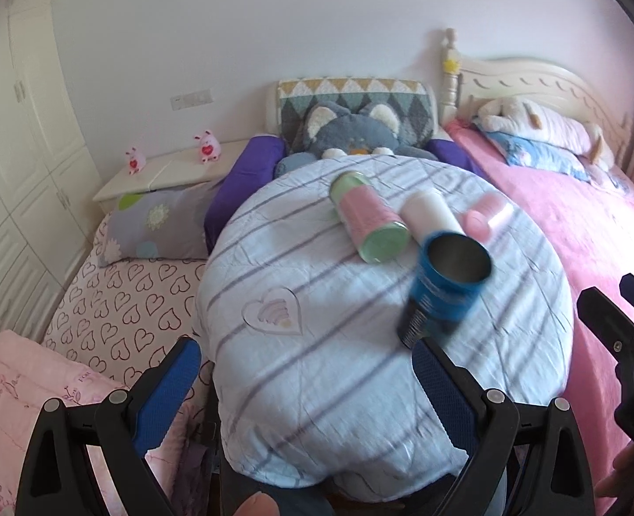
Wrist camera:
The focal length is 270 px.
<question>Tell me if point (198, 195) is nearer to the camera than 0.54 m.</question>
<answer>no</answer>
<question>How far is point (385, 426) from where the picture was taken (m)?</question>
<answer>0.202 m</answer>
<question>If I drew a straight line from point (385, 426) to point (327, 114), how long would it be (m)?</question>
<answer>1.042 m</answer>
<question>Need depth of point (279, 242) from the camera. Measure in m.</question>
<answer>0.377 m</answer>
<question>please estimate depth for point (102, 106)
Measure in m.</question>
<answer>1.099 m</answer>
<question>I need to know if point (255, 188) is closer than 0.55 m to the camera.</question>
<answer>no</answer>
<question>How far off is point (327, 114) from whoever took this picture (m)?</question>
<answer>0.962 m</answer>
